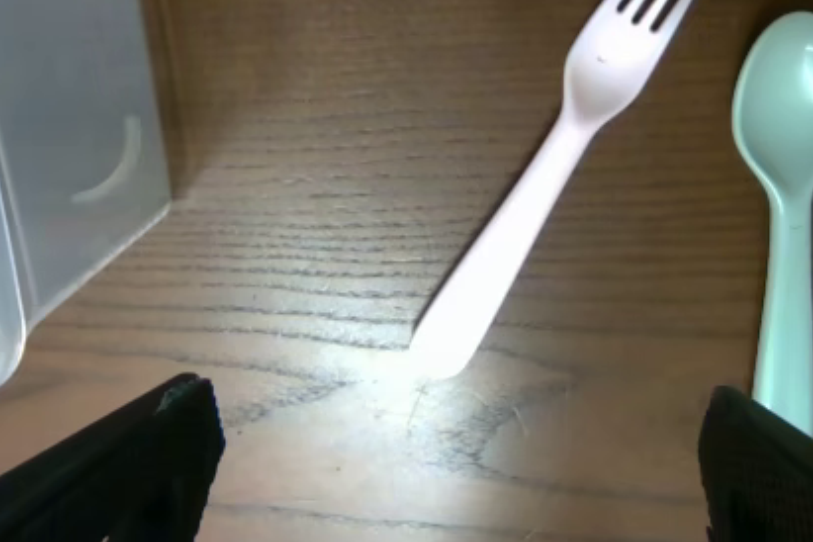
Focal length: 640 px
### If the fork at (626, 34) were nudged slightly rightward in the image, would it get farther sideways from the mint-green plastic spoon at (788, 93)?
No.

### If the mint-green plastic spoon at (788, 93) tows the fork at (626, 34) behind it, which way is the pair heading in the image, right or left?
Right.

